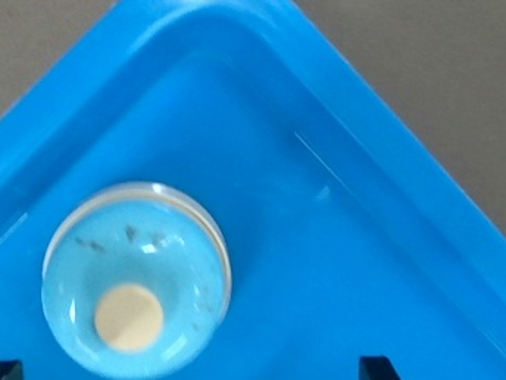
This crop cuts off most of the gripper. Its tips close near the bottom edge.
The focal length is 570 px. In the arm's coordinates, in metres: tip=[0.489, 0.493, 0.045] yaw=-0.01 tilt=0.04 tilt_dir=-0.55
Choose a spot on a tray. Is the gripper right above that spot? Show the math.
Tray: at (206, 92)
Spot straight below the gripper: (191, 350)
Gap right in the picture ≈ 0.006 m
Gap up in the picture ≈ 0.078 m
Picture right, in the arm's axes = (cos(yaw), sin(yaw)) = (cos(-0.01), sin(-0.01)) = (1.000, -0.010)
Picture up, in the arm's axes = (-sin(yaw), cos(yaw)) = (0.010, 1.000)
Move = gap right × picture right + gap up × picture up = 0.006 × (1.000, -0.010) + 0.078 × (0.010, 1.000) = (0.007, 0.078) m
Goal = tip + move = (0.489, 0.493) + (0.007, 0.078) = (0.496, 0.571) m
Length of the move = √(0.007² + 0.078²) = 0.078 m
Lined up (within 0.02 m)? 0.078 ≥ 0.02, so no
